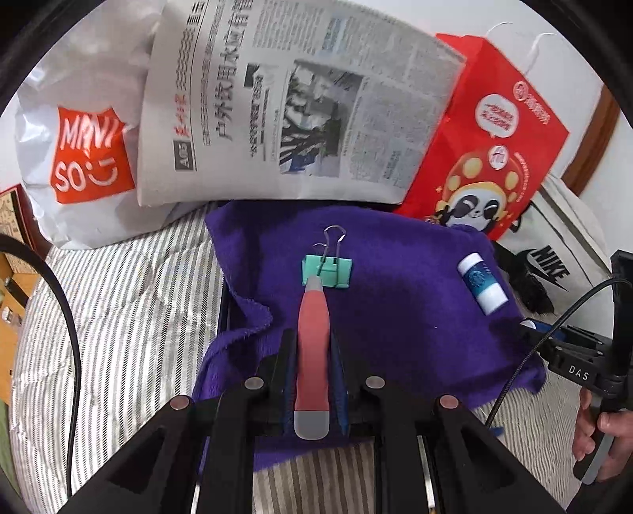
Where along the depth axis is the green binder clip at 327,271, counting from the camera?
Approx. 21.2 centimetres.
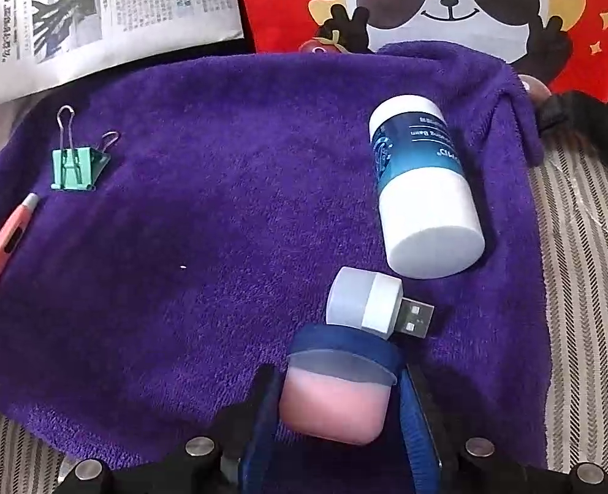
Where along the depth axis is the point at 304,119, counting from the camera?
Approx. 20.1 centimetres.
